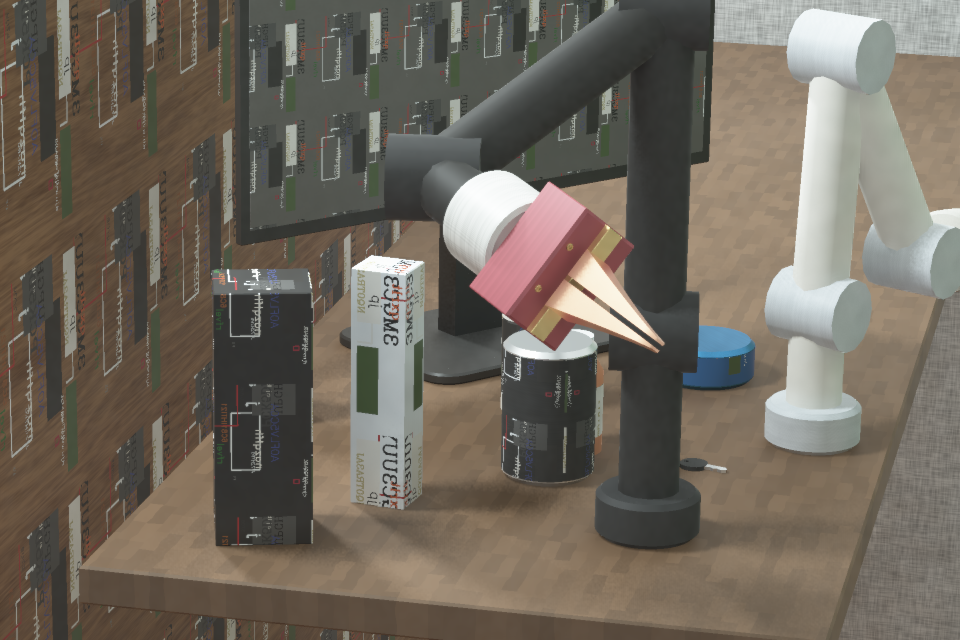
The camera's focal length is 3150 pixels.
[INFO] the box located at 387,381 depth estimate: 2.39 meters.
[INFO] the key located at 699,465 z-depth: 2.51 meters.
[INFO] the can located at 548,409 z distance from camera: 2.45 meters.
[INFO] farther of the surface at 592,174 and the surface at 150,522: The surface at 592,174.
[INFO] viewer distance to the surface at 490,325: 2.84 meters.
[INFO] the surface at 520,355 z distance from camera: 2.44 meters.
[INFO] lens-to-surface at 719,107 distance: 3.75 meters.
